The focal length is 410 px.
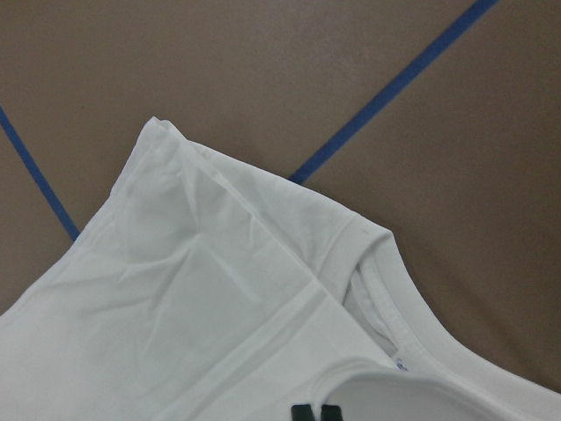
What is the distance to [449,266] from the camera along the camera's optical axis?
0.254m

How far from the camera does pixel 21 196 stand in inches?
14.67

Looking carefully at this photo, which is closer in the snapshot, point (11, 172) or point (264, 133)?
point (264, 133)

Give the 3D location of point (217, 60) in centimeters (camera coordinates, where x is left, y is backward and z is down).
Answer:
(5.1, -32.5, -12.0)

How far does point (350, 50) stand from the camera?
28.7 centimetres

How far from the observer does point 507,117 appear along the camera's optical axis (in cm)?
25.5

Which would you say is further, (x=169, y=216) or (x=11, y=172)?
(x=11, y=172)

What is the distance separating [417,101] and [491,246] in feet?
0.342

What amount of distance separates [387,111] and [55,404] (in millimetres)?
346

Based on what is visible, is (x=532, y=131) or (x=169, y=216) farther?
(x=169, y=216)

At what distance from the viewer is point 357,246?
0.271m

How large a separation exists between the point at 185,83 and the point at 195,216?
4.36 inches

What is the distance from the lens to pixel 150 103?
0.341 metres

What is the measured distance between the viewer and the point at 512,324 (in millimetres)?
241

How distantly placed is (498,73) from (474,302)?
147mm

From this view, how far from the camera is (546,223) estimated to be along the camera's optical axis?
241 millimetres

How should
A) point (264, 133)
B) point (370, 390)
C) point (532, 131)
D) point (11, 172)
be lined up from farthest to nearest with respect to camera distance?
point (11, 172) > point (264, 133) > point (532, 131) > point (370, 390)

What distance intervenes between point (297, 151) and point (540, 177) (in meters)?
0.154

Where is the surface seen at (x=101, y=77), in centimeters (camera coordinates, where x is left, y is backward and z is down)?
(15.9, -36.1, -11.8)

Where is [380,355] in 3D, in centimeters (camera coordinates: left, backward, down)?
(-6.4, -25.9, 9.2)

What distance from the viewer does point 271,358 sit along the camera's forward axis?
11.07 inches

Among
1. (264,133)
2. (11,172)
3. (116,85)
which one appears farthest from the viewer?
(11,172)

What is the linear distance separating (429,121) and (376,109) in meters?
0.036
